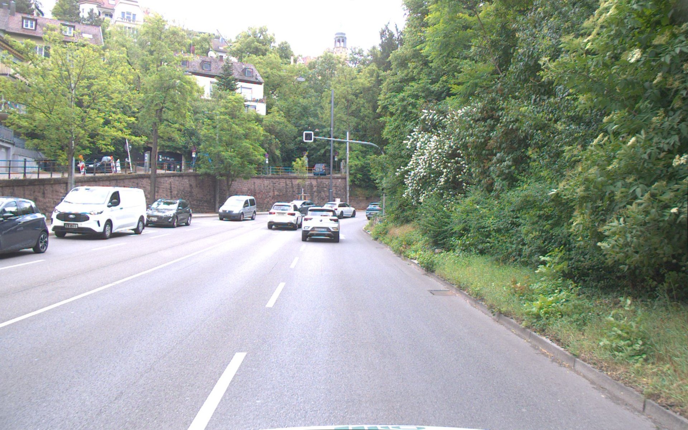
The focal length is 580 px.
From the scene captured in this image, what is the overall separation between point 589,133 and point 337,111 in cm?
6796

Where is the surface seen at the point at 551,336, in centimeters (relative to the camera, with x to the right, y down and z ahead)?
(240, 142, 690)

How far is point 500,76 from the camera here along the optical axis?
1507 cm

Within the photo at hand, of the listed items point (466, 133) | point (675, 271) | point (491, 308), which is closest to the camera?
point (675, 271)

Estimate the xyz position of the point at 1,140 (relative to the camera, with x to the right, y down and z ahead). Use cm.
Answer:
(-2547, -495, 4236)

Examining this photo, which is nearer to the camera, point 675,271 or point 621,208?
point 621,208

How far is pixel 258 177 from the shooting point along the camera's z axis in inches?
2446

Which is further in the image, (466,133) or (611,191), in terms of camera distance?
(466,133)

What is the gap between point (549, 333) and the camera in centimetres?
705

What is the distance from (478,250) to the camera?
13966 mm

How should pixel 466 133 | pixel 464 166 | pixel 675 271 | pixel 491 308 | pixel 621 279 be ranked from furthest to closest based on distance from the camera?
pixel 464 166 → pixel 466 133 → pixel 491 308 → pixel 621 279 → pixel 675 271

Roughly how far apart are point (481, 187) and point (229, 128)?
4330 cm

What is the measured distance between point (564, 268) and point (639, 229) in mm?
3118

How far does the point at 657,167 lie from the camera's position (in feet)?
17.7

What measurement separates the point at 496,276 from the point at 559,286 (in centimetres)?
272

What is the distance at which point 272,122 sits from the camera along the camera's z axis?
252ft

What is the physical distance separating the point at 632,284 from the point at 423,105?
13.9 m

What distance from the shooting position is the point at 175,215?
31988 millimetres

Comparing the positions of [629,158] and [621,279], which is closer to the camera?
[629,158]

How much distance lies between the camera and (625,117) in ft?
18.7

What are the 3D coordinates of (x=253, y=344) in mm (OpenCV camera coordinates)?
(-1139, 1502, 6870)

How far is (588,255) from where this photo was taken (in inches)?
326

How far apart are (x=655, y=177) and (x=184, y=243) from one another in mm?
19408
